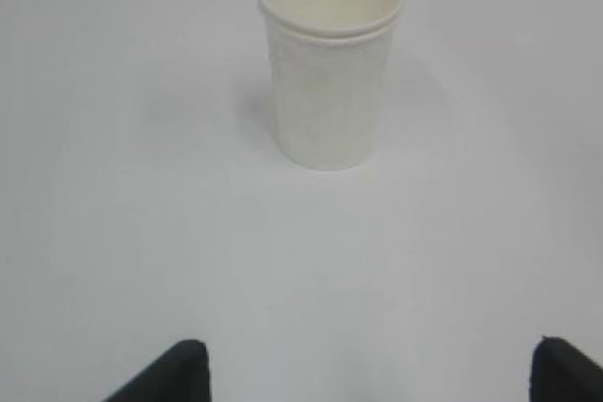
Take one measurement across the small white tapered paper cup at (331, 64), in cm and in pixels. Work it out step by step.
Real size: about 5.4 cm
Endpoints: (270, 64), (385, 64)
Size in pixels = 385 - 270 = 115 px
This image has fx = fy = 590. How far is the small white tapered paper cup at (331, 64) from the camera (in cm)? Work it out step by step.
Depth = focal length * real size / size in pixels = 590 * 5.4 / 115 = 27.7 cm
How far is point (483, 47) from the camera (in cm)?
42.1
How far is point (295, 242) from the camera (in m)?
0.276
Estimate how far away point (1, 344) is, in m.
0.228
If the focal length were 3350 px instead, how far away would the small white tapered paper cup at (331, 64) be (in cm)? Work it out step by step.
Depth = focal length * real size / size in pixels = 3350 * 5.4 / 115 = 157.3 cm
